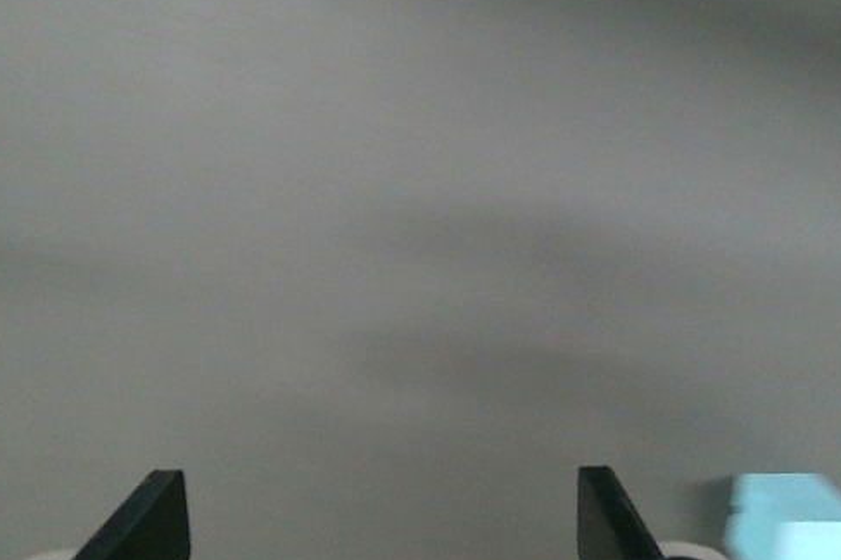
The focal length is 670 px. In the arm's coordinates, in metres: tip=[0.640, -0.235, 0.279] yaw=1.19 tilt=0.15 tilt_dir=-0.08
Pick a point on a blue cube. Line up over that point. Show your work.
Blue cube: at (798, 531)
Spot straight below the gripper: (390, 252)
Error right in the picture ≈ 0.268 m
Error up in the picture ≈ -0.188 m
Picture right, in the arm's axes = (cos(yaw), sin(yaw)) = (cos(1.19), sin(1.19)) = (0.372, 0.928)
Picture up, in the arm's axes = (-sin(yaw), cos(yaw)) = (-0.928, 0.372)
Move = error right × picture right + error up × picture up = 0.268 × (0.372, 0.928) + (-0.188) × (-0.928, 0.372) = (0.274, 0.179) m
New position = tip + move = (0.640, -0.235) + (0.274, 0.179) = (0.914, -0.056) m
Length of the move = √(0.274² + 0.179²) = 0.327 m
Lined up to begin with (within 0.02 m)? 0.327 ≥ 0.02, so no
